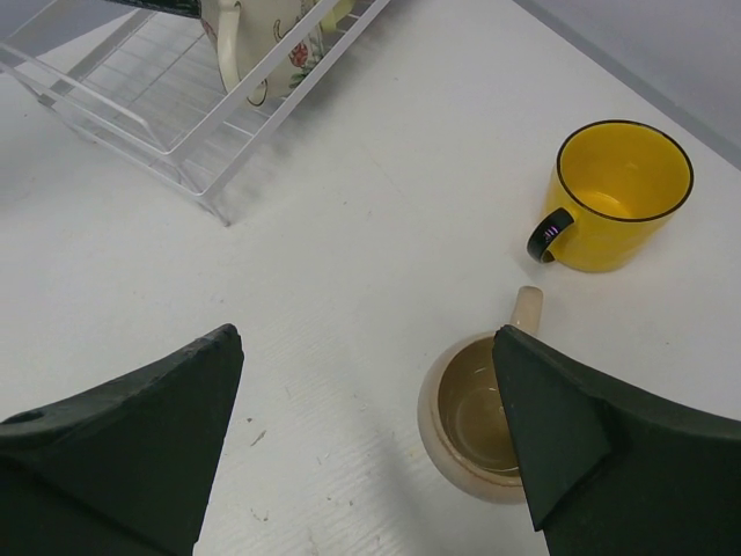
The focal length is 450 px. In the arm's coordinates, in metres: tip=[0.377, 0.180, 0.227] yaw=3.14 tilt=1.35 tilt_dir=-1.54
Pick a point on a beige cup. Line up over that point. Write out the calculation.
Beige cup: at (461, 419)
Where the gripper would land: (405, 429)
Offset right in the image ≈ 0.041 m
Offset up in the image ≈ 0.005 m
Image right, in the arm's axes = (cos(yaw), sin(yaw)) = (cos(3.14), sin(3.14)) = (-1.000, 0.002)
Image up, in the arm's axes = (-sin(yaw), cos(yaw)) = (-0.002, -1.000)
Move = offset right × image right + offset up × image up = 0.041 × (-1.000, 0.002) + 0.005 × (-0.002, -1.000) = (-0.041, -0.005) m
Target = tip + move = (0.377, 0.180) + (-0.041, -0.005) = (0.336, 0.175) m
Distance to move = √((-0.041)² + (-0.005)²) = 0.041 m
Lined up to begin with (within 0.02 m)? 0.041 ≥ 0.02, so no
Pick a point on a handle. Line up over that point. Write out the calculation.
Handle: at (559, 219)
Where the gripper would land: (405, 429)
Offset right in the image ≈ 0.115 m
Offset up in the image ≈ 0.125 m
Image right, in the arm's axes = (cos(yaw), sin(yaw)) = (cos(3.14), sin(3.14)) = (-1.000, 0.002)
Image up, in the arm's axes = (-sin(yaw), cos(yaw)) = (-0.002, -1.000)
Move = offset right × image right + offset up × image up = 0.115 × (-1.000, 0.002) + 0.125 × (-0.002, -1.000) = (-0.115, -0.125) m
Target = tip + move = (0.377, 0.180) + (-0.115, -0.125) = (0.262, 0.055) m
Distance to move = √((-0.115)² + (-0.125)²) = 0.170 m
Lined up to begin with (within 0.02 m)? 0.170 ≥ 0.02, so no
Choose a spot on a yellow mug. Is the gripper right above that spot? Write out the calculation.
Yellow mug: at (621, 178)
Where the gripper would land: (405, 429)
Offset right in the image ≈ 0.183 m
Offset up in the image ≈ 0.185 m
Image right, in the arm's axes = (cos(yaw), sin(yaw)) = (cos(3.14), sin(3.14)) = (-1.000, 0.002)
Image up, in the arm's axes = (-sin(yaw), cos(yaw)) = (-0.002, -1.000)
Move = offset right × image right + offset up × image up = 0.183 × (-1.000, 0.002) + 0.185 × (-0.002, -1.000) = (-0.183, -0.185) m
Target = tip + move = (0.377, 0.180) + (-0.183, -0.185) = (0.194, -0.005) m
Distance to move = √((-0.183)² + (-0.185)²) = 0.260 m
Lined up (within 0.02 m)? 0.260 ≥ 0.02, so no
